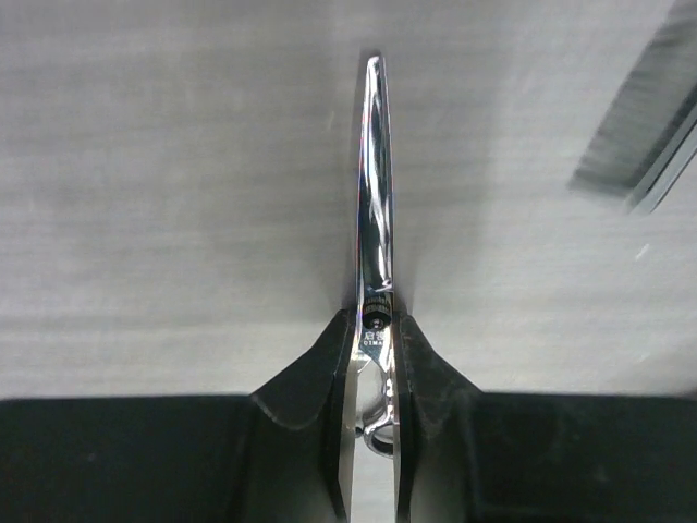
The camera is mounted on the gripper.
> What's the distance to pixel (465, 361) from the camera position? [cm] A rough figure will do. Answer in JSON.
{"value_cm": 16}
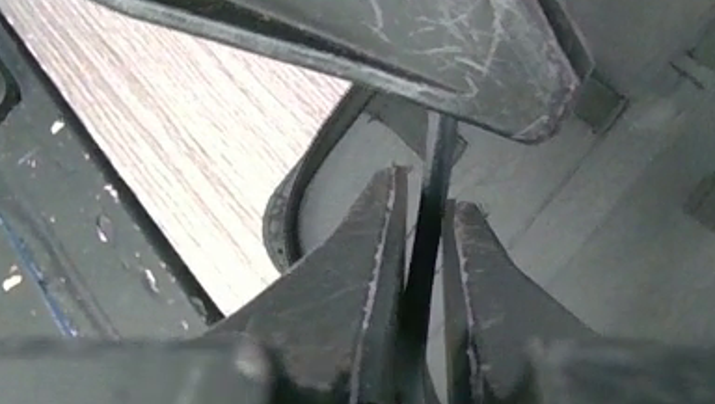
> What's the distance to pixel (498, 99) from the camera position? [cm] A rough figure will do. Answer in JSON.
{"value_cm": 12}
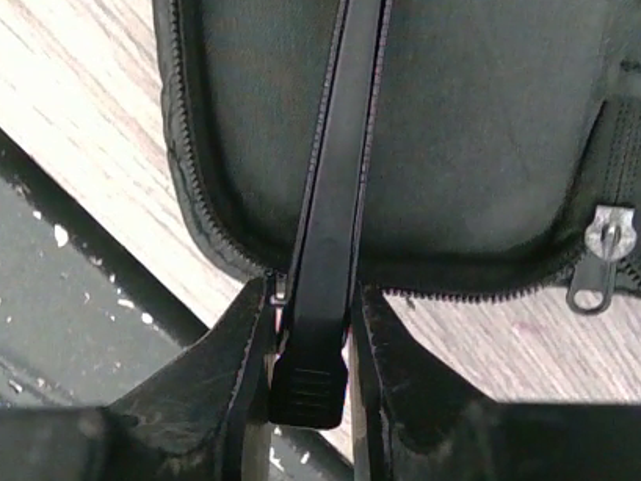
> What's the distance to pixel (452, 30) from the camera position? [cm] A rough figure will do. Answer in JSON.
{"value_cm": 13}
